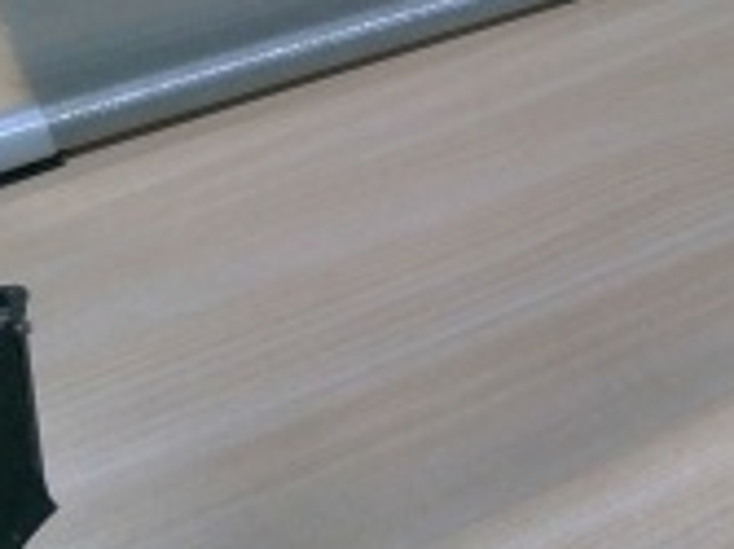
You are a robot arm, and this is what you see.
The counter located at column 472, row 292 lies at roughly 0.180 m from the camera.
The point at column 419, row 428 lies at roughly 0.161 m from the camera.
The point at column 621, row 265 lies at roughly 0.184 m from the camera.
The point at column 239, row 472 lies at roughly 0.156 m from the camera.
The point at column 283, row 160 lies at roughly 0.202 m from the camera.
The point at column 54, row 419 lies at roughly 0.163 m from the camera.
